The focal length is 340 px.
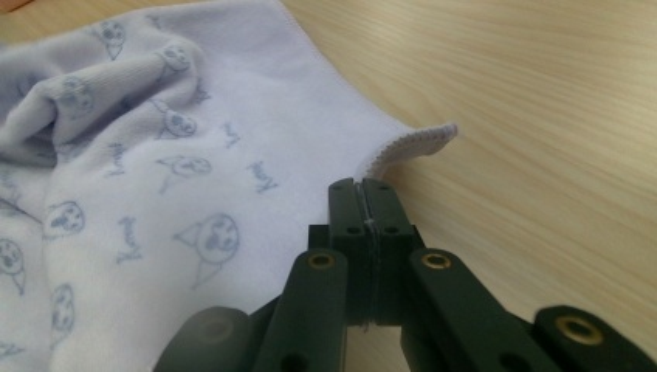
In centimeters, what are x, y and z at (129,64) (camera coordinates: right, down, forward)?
(-11.5, -7.0, 19.4)

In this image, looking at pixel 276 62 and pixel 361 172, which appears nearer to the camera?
pixel 361 172

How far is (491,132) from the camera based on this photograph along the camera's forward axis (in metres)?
0.18

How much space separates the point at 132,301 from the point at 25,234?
11.3cm

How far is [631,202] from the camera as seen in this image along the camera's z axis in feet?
0.48

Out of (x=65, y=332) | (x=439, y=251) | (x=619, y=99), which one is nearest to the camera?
(x=439, y=251)

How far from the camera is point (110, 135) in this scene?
180 millimetres

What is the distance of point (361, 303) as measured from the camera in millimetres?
80

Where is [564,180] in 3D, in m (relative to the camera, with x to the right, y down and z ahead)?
(0.111, -0.002, 0.157)

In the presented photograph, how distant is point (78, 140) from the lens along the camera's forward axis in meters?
0.19

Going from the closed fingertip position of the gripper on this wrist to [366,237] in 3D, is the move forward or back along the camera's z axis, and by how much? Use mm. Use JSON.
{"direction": "back", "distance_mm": 33}

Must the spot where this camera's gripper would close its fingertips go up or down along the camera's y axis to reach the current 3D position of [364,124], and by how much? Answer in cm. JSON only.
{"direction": "up", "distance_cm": 3.9}

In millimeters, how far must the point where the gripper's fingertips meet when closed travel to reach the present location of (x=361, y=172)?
15

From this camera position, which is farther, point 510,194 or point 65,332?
point 510,194

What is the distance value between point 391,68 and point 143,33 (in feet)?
0.54

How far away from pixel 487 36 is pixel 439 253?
0.653 feet

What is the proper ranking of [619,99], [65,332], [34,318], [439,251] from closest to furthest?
[439,251] → [65,332] → [34,318] → [619,99]

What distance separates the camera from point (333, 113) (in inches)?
7.41

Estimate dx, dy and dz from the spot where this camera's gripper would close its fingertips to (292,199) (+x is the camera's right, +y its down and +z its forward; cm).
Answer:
(-2.6, 0.0, 4.9)

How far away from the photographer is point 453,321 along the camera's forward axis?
53 millimetres

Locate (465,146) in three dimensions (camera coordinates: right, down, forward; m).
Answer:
(0.072, -0.020, 0.175)

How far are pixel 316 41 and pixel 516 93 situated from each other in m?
0.14

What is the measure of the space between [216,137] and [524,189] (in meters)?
0.16

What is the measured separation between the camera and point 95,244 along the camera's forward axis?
0.441 feet

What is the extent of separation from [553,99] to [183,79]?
214mm

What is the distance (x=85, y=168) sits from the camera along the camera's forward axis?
0.17 metres

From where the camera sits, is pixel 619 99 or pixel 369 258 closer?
pixel 369 258
